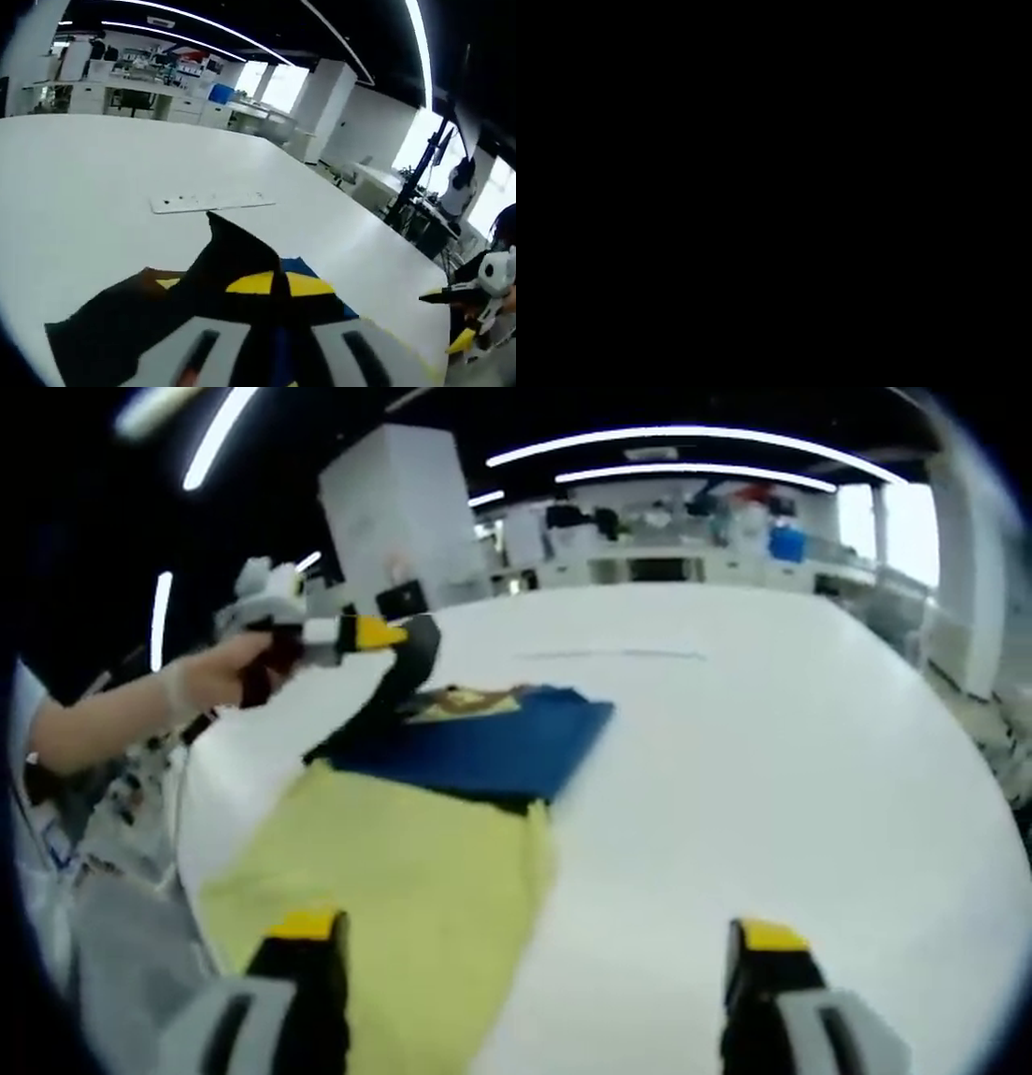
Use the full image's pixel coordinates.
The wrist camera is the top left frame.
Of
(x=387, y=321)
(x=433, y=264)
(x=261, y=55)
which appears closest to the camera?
(x=387, y=321)

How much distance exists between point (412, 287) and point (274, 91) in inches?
239.71

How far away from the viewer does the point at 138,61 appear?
3.84m

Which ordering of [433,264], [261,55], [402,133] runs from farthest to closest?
[261,55]
[402,133]
[433,264]

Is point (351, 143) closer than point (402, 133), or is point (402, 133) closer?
point (402, 133)

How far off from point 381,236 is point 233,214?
48.0cm

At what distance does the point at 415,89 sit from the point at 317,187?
4.42 meters

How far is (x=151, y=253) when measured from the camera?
227mm

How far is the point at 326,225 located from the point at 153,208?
1.294 ft

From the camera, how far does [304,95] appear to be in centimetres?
409.6

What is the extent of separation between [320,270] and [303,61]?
5752 mm

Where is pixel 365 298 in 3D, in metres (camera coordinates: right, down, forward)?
(0.188, 0.190, 0.279)

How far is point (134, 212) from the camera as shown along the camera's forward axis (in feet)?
0.90

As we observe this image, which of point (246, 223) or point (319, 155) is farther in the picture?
point (319, 155)

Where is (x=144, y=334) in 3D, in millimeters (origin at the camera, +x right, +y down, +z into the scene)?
(-114, 133, 130)

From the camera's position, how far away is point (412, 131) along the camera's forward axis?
3348 millimetres

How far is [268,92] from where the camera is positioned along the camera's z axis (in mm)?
5617

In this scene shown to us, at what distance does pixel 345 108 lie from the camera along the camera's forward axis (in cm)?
445.2

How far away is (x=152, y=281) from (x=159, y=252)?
5.3 centimetres

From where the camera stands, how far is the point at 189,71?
16.878 feet

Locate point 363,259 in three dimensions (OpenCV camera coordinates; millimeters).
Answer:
(237, 153, 390)

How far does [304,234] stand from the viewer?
0.41 meters
